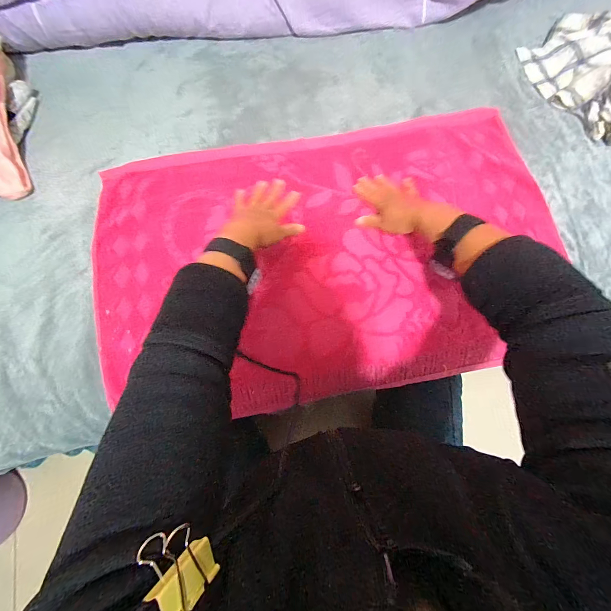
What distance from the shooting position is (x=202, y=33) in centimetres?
57.7

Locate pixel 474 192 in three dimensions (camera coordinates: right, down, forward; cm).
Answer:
(29.6, -19.8, 51.2)

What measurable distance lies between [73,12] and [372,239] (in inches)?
27.08

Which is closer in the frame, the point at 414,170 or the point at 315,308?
the point at 315,308

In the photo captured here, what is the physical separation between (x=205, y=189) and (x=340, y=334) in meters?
0.34

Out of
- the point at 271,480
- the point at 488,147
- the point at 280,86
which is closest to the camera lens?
the point at 271,480

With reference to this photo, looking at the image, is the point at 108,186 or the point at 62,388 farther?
the point at 108,186

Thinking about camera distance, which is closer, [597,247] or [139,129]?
[597,247]

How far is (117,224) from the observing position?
0.48 metres

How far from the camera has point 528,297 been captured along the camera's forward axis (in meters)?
0.29

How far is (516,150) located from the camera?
0.52 metres

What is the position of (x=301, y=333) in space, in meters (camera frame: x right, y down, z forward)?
(-0.007, 0.043, 0.449)

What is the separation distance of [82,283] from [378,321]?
466 mm

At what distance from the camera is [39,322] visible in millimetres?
440

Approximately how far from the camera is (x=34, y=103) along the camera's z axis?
55.1cm

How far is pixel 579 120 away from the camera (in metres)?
0.55

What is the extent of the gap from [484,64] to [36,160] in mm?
873

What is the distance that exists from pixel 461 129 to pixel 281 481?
64.5 cm

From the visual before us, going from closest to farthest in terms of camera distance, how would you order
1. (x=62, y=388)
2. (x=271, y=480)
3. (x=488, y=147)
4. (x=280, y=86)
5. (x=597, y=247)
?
(x=271, y=480), (x=62, y=388), (x=597, y=247), (x=488, y=147), (x=280, y=86)

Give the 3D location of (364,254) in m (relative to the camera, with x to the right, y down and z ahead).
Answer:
(0.096, -0.082, 0.474)

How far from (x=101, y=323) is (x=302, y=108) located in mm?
531

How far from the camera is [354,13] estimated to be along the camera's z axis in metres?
0.59

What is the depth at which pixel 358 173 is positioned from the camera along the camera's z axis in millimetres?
523
